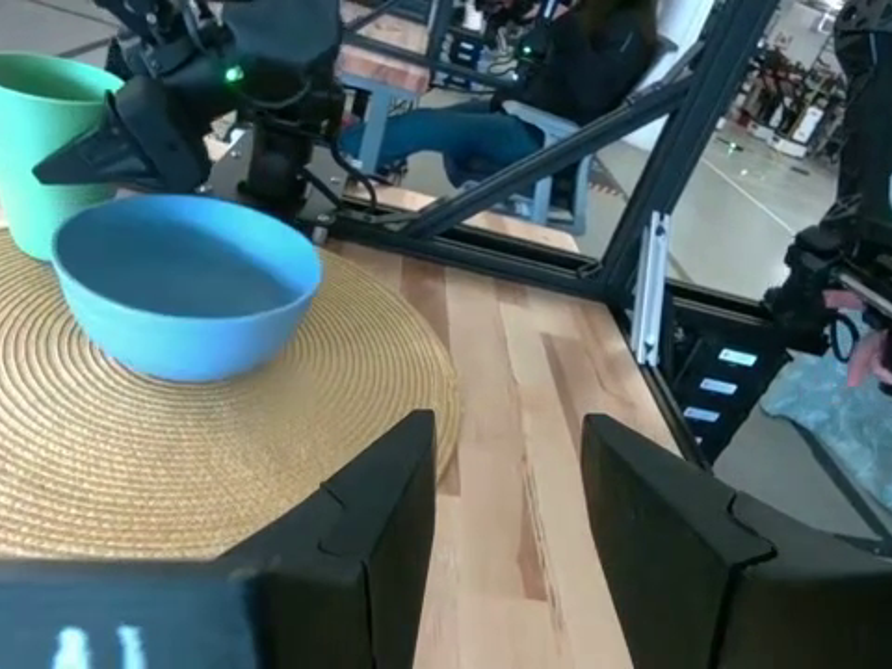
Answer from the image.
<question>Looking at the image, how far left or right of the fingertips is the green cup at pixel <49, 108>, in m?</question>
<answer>Left by 0.258m.</answer>
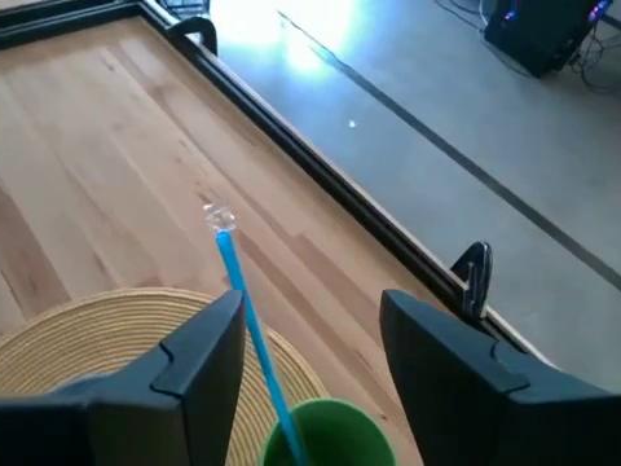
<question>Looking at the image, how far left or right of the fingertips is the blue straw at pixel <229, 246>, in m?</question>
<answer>Left by 0.034m.</answer>
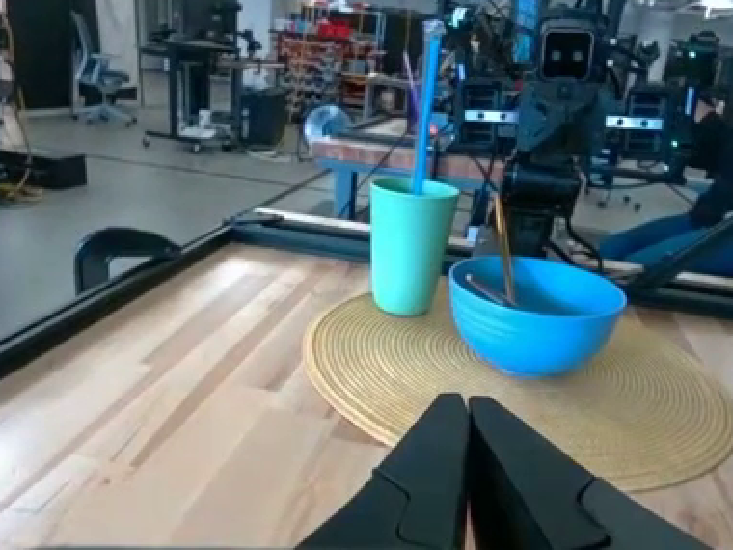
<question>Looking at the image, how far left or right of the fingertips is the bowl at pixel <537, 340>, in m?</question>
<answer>Right by 0.078m.</answer>
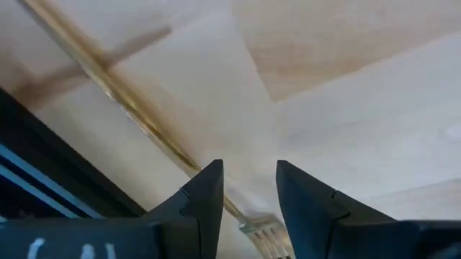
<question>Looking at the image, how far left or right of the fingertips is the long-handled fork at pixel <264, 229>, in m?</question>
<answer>Right by 0.016m.</answer>
